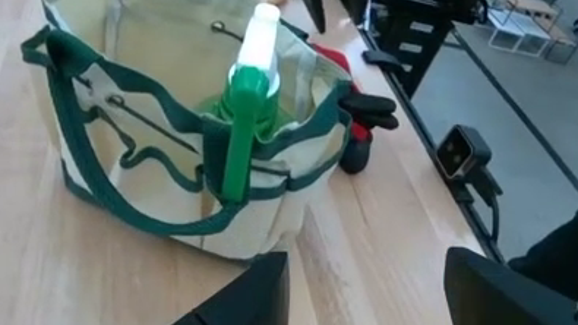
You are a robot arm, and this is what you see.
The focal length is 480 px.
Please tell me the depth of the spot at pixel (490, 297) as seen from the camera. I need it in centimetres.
8.0 centimetres

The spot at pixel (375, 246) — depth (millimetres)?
398 millimetres

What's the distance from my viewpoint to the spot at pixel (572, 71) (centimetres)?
355.5 centimetres

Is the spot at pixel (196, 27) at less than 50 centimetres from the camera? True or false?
true

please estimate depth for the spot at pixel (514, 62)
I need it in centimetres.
335.5 centimetres

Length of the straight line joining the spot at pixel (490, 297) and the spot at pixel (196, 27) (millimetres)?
320 millimetres

